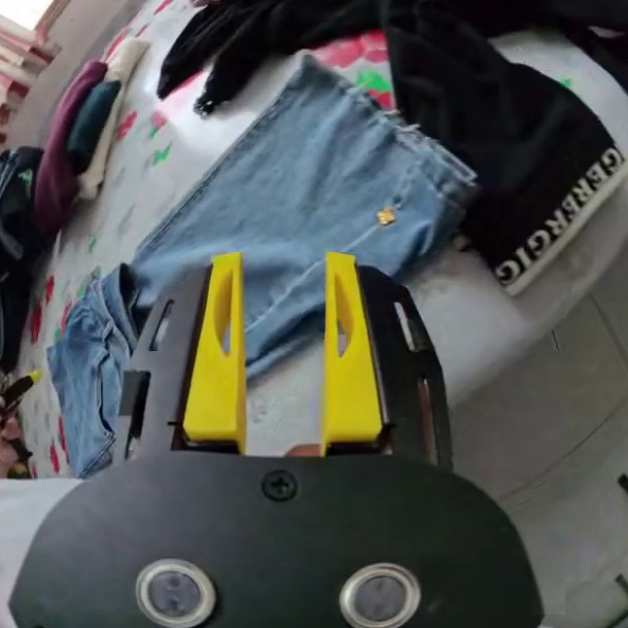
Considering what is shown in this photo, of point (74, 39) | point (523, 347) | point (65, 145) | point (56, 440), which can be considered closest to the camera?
point (523, 347)

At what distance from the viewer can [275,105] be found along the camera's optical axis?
30.5 cm

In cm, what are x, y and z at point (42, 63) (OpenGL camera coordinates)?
(-160.2, 144.4, -76.0)

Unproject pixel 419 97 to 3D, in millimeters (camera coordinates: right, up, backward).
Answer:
(111, 201, -220)

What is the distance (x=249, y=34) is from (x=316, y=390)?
0.506m

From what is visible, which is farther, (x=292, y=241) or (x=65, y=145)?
(x=65, y=145)

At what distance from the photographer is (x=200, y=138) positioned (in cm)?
39.3

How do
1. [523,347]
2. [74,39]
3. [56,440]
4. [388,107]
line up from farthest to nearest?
[74,39], [56,440], [388,107], [523,347]

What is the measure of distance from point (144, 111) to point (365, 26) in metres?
0.555

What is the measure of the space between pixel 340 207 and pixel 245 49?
32.4cm

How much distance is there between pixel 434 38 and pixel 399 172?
0.159 metres

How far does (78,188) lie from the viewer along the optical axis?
50.8 centimetres

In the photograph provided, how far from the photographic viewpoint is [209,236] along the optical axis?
0.343 m

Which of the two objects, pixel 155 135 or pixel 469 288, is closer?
pixel 469 288

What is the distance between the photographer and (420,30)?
0.199m

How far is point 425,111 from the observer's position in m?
0.217

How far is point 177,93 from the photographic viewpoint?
45.0cm

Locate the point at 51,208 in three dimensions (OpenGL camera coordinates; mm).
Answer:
(-698, 256, -529)

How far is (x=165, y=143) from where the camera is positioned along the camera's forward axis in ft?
1.436

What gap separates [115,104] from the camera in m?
0.546

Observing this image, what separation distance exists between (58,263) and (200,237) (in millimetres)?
685

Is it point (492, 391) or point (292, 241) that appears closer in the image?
point (492, 391)

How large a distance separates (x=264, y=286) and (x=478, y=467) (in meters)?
0.269
